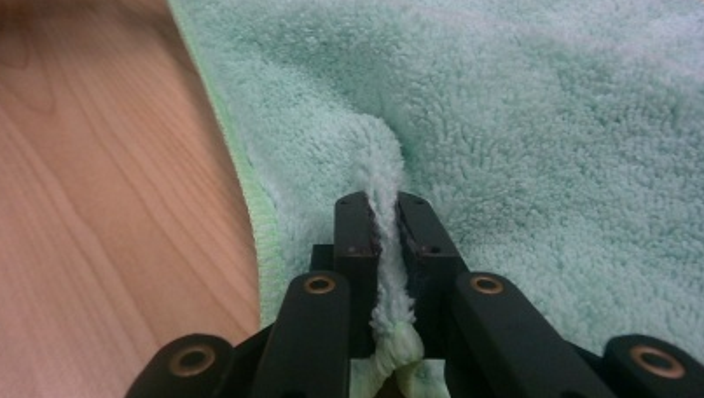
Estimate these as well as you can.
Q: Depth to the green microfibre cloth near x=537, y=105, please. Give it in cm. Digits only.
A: 12.1
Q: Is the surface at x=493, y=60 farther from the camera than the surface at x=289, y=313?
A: Yes
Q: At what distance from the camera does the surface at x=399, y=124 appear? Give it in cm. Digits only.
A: 12.1
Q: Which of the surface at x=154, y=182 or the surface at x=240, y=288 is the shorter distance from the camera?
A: surface at x=240, y=288
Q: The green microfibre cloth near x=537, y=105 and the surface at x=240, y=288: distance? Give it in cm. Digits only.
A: 10.7
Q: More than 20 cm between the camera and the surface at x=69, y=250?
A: No
